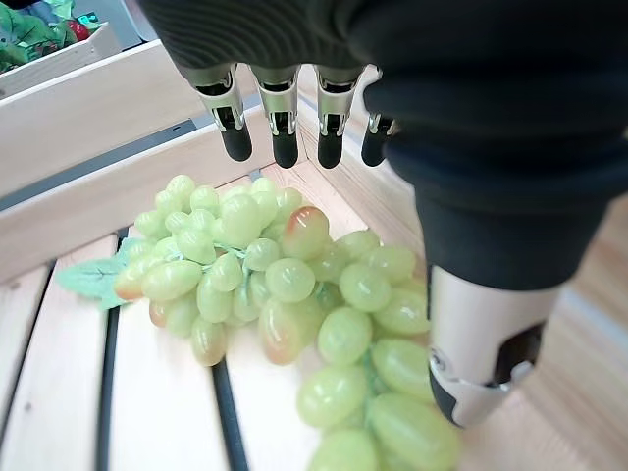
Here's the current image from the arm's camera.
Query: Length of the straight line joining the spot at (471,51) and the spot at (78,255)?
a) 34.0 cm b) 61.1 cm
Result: a)
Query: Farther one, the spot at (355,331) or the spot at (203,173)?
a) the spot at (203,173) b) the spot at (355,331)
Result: a)
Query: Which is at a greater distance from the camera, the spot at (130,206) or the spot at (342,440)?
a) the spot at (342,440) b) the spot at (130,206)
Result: b)
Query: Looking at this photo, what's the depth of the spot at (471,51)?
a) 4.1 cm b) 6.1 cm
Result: a)
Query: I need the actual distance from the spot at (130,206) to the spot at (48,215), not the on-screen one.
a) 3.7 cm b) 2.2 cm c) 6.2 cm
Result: c)
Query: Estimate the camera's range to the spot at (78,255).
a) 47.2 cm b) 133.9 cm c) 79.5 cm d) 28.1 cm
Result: d)
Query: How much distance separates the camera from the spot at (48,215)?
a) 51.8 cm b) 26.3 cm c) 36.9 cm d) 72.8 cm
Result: b)
